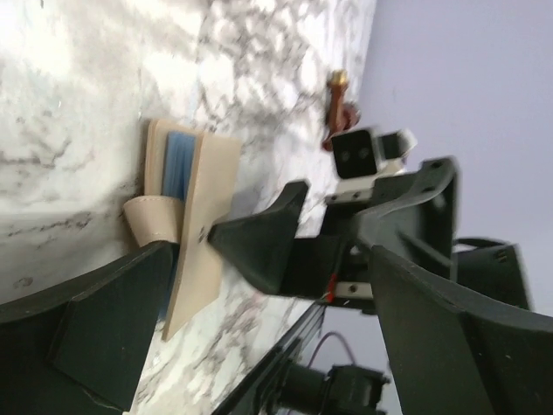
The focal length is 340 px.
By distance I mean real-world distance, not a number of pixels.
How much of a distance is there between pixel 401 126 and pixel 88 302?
74.1 cm

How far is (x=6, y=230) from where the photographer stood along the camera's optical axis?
0.107 metres

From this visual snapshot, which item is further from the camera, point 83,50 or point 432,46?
point 432,46

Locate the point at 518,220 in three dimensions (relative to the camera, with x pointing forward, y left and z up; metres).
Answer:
(0.654, -0.471, -0.025)

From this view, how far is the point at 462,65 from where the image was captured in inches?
27.15

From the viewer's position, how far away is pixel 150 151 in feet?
0.508

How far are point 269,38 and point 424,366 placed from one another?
24.9 centimetres

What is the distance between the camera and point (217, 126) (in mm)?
215

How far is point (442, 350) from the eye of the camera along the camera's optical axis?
8.0 cm

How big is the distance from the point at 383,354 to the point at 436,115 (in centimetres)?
52.4

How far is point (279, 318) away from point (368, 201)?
9.75 inches

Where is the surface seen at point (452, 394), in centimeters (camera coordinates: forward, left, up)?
(7.6, -4.0, -4.2)

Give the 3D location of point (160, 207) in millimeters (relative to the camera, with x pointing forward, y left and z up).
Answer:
(154, 52, 0)

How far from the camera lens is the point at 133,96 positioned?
146 mm

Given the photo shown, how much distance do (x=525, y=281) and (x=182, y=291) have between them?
0.755ft

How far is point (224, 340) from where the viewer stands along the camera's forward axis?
0.288 metres

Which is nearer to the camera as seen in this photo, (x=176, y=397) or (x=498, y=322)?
(x=498, y=322)

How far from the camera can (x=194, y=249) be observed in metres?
0.175

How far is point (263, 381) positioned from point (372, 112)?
0.583 m

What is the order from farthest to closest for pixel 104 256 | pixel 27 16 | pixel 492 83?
pixel 492 83, pixel 104 256, pixel 27 16

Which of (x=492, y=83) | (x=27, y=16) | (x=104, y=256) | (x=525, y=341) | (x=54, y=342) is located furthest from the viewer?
(x=492, y=83)

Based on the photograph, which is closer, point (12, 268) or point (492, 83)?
point (12, 268)

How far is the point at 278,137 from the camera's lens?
0.322 metres
